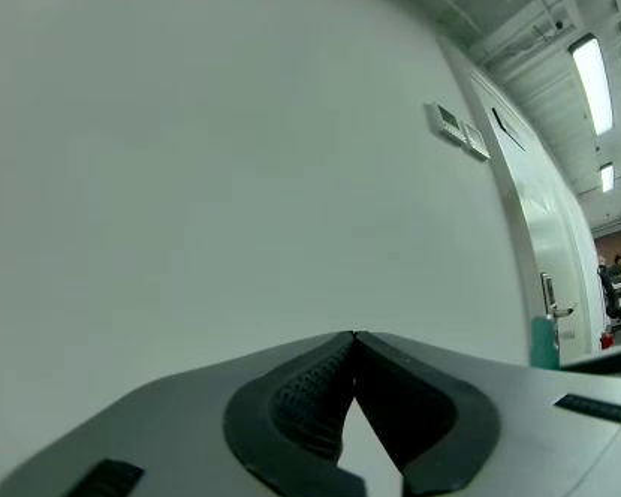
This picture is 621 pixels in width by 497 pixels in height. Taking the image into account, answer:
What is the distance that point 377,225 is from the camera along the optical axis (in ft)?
0.836

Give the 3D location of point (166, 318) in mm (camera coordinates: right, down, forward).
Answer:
(-111, 54, 163)

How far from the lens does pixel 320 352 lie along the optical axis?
8.9 centimetres

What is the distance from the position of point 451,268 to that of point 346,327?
7.57 inches

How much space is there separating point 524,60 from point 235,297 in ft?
6.739

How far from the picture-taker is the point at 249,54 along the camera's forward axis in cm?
24.2

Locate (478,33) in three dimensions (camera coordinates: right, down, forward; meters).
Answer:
(1.030, -1.403, 0.819)

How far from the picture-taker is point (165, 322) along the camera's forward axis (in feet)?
0.532

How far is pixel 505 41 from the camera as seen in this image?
66.6cm

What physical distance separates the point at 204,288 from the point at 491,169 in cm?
66.6

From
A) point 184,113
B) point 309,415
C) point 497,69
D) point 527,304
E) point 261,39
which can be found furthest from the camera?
point 497,69

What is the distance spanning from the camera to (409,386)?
0.068 meters

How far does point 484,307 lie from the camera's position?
1.002 feet

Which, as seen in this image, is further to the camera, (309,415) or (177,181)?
(177,181)

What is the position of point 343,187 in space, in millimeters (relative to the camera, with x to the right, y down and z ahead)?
(36, -69, 249)

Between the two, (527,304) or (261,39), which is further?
(527,304)

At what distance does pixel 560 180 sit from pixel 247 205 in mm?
2570

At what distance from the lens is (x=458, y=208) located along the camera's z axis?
0.336m

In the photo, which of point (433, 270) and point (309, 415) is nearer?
point (309, 415)

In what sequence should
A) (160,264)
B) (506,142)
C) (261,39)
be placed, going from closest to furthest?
(160,264) → (261,39) → (506,142)

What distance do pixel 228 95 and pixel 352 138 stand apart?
16.1 centimetres

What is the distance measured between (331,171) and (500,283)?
15.40 inches

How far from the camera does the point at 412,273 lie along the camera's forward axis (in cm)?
26.0
